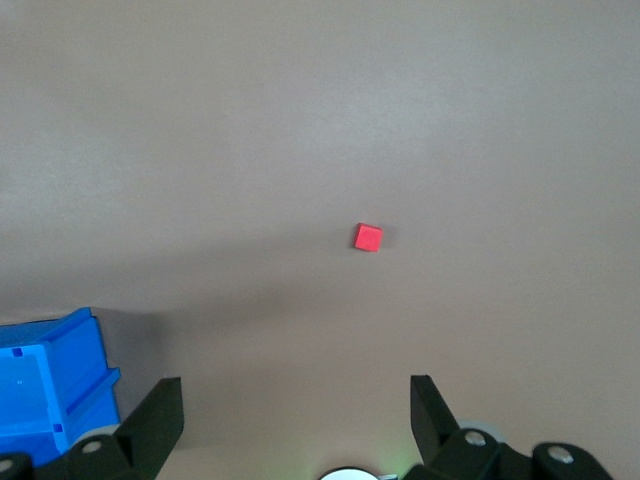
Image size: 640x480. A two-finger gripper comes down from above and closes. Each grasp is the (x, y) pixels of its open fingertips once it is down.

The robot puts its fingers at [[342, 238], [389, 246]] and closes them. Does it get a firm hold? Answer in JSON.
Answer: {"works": true}

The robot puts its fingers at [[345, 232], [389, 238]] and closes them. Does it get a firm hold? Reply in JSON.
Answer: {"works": true}

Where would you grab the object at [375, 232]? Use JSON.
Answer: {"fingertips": [[350, 232], [385, 239]]}

